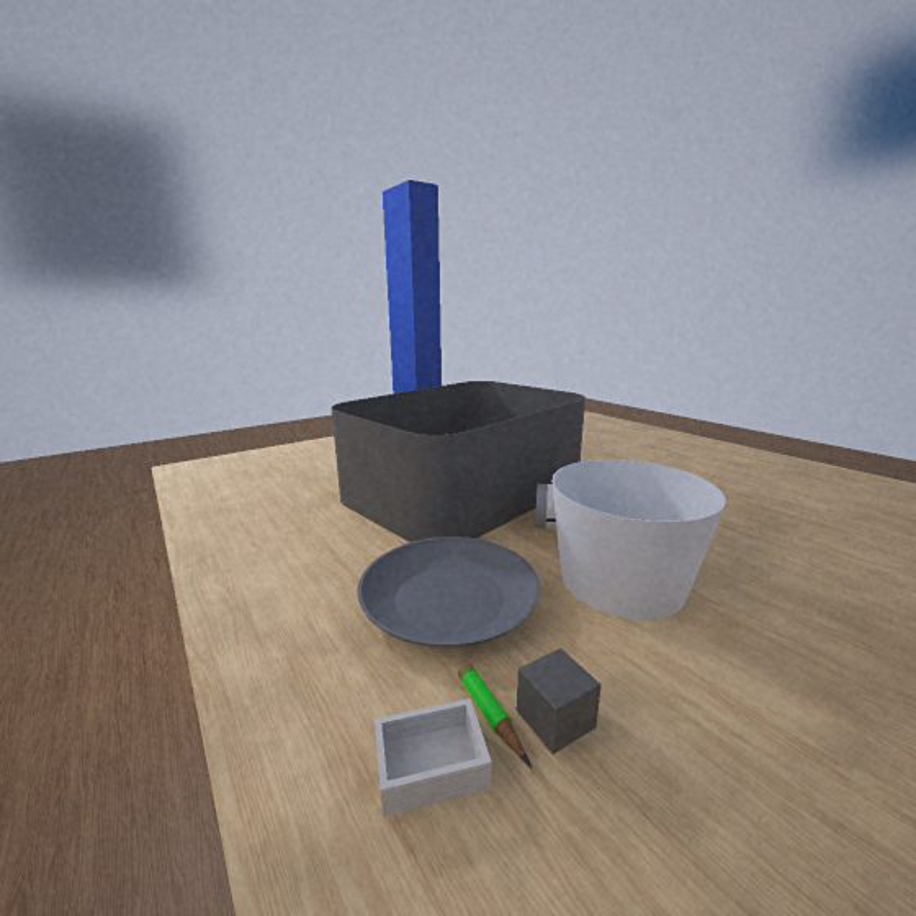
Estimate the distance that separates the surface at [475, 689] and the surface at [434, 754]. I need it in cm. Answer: 6
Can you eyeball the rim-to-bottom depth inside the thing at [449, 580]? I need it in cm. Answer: 2
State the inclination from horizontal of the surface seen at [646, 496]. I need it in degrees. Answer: 81
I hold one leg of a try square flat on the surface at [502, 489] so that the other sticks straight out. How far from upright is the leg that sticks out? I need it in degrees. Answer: 90
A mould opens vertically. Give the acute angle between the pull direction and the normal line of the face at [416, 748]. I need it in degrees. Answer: 0
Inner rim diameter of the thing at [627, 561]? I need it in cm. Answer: 18
